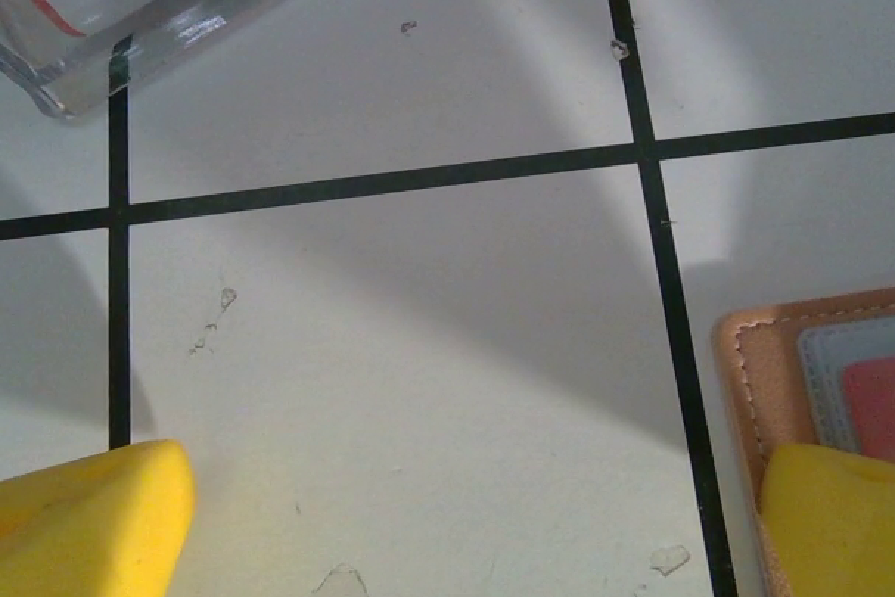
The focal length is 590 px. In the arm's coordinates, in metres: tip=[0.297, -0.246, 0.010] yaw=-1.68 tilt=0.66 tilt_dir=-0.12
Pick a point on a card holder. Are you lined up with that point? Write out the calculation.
Card holder: at (755, 341)
Going straight down, the gripper lands at: (477, 467)
Offset right in the picture ≈ 0.047 m
Offset up in the picture ≈ 0.021 m
Picture right, in the arm's axes = (cos(yaw), sin(yaw)) = (cos(-1.68), sin(-1.68)) = (-0.109, -0.994)
Picture up, in the arm's axes = (-sin(yaw), cos(yaw)) = (0.994, -0.109)
Move = offset right × picture right + offset up × picture up = 0.047 × (-0.109, -0.994) + 0.021 × (0.994, -0.109) = (0.016, -0.049) m
Goal = tip + move = (0.297, -0.246) + (0.016, -0.049) = (0.313, -0.295) m
Distance to move = √(0.016² + (-0.049)²) = 0.052 m
Lined up (within 0.02 m)? 0.052 ≥ 0.02, so no
